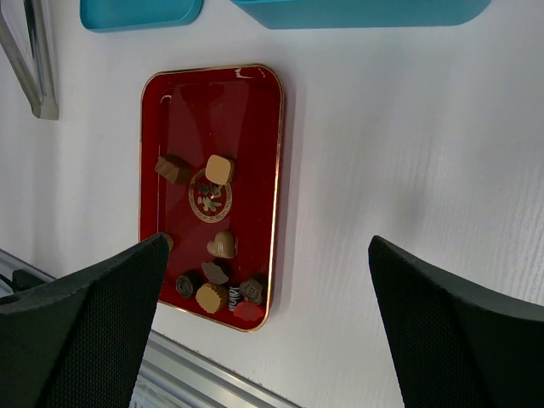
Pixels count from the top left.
Prompt: to reach the tray at (223, 110) do the jaws go right? Yes or no?
Response: no

Prompt: Robot, how far are your fingertips from the teal rounded-square plastic box at (273, 13) in centimeters? A rough figure will do.
Response: around 20 centimetres

Prompt: In the direction the gripper is pointing, how far off is the tray at (223, 110) in centimeters? A rough figure will do.
Response: around 19 centimetres

